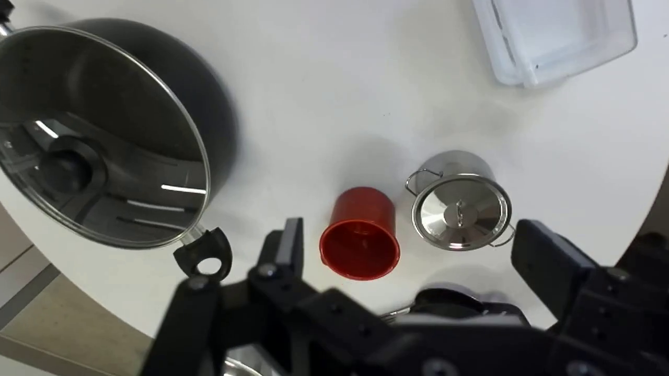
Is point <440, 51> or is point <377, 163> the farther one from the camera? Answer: point <377, 163>
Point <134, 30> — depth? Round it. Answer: 40 centimeters
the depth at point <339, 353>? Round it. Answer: 8 centimeters
